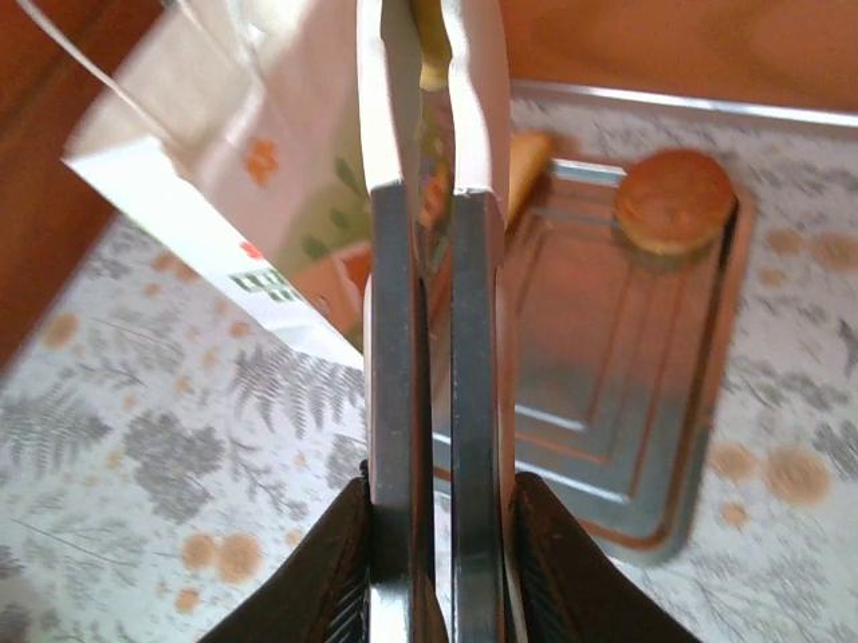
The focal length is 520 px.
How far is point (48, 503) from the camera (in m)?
0.510
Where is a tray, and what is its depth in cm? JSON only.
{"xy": [624, 327], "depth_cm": 44.7}
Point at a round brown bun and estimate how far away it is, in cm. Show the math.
Pixel: (675, 194)
Edges: (620, 226), (728, 179)
Size in pixels = √((728 − 620)² + (226 − 179)²) = 118 px
Actual size ≈ 9.6 cm
Distance = focal length × actual size / size in pixels = 520 × 9.6 / 118 = 42.3 cm
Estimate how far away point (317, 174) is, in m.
0.329
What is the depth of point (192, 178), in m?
0.254
